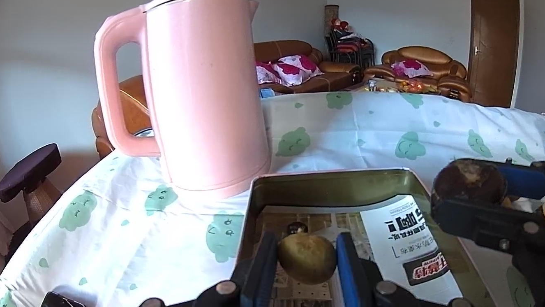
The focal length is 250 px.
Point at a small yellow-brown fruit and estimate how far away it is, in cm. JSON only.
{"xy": [308, 257], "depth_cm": 10.8}
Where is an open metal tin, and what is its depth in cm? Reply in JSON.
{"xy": [330, 179], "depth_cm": 23.0}
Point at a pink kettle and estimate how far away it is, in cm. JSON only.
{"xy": [207, 89], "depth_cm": 22.1}
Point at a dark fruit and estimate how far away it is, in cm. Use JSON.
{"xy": [468, 185], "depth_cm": 10.4}
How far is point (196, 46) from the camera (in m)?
0.196
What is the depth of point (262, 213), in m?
0.236
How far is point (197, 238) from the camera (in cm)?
21.8
